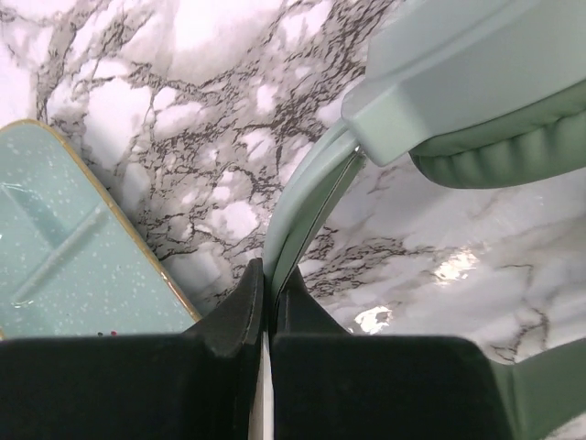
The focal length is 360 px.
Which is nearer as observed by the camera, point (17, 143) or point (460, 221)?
point (460, 221)

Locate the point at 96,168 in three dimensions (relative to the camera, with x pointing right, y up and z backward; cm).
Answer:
(-12.6, 3.6, -22.6)

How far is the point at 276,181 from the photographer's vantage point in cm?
19.9

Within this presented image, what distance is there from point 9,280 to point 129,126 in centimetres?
13.6

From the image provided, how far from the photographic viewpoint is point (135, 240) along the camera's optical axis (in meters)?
0.20

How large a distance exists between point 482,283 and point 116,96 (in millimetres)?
231

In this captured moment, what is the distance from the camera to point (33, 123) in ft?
0.65

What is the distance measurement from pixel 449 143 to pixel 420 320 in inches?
5.13

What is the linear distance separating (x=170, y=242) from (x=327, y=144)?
0.15m

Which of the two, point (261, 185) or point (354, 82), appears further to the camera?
point (261, 185)

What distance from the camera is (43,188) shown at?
0.737ft

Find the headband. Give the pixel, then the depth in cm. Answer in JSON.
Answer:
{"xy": [307, 206], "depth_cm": 11.3}

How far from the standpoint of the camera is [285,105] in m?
0.19

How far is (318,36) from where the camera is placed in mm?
178

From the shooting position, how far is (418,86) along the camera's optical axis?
86mm

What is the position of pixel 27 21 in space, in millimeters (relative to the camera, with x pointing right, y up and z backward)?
(-163, 124, -217)

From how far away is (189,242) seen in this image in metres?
0.22
